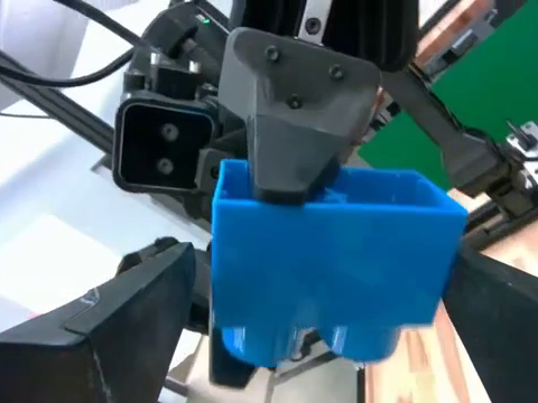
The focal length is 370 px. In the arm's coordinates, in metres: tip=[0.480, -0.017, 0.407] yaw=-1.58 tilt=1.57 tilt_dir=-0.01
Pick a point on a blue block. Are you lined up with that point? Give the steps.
Blue block: at (336, 263)
Where the gripper would land if lowered straight down: (324, 260)
Gap right in the picture ≈ 0.007 m
Gap up in the picture ≈ -0.016 m
Picture right, in the arm's axes = (cos(yaw), sin(yaw)) = (cos(-1.58), sin(-1.58)) = (-0.009, -1.000)
Picture up, in the arm's axes = (-sin(yaw), cos(yaw)) = (1.000, -0.009)
Move = gap right · picture right + gap up · picture up = 0.007 · (-0.009, -1.000) + (-0.016) · (1.000, -0.009) = (-0.016, -0.007) m
Target = tip + move = (0.480, -0.017) + (-0.016, -0.007) = (0.464, -0.024) m
Distance to move = √((-0.016)² + (-0.007)²) = 0.017 m
Lined up (within 0.02 m)? 0.017 < 0.02, so yes
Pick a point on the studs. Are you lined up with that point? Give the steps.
Studs: at (262, 345)
Where the gripper would land if lowered straight down: (324, 260)
Gap right in the picture ≈ -0.026 m
Gap up in the picture ≈ -0.015 m
Picture right, in the arm's axes = (cos(yaw), sin(yaw)) = (cos(-1.58), sin(-1.58)) = (-0.009, -1.000)
Picture up, in the arm's axes = (-sin(yaw), cos(yaw)) = (1.000, -0.009)
Move = gap right · picture right + gap up · picture up = -0.026 · (-0.009, -1.000) + (-0.015) · (1.000, -0.009) = (-0.015, 0.026) m
Target = tip + move = (0.480, -0.017) + (-0.015, 0.026) = (0.465, 0.009) m
Distance to move = √((-0.015)² + 0.026²) = 0.030 m
Lined up (within 0.02 m)? 0.030 ≥ 0.02, so no
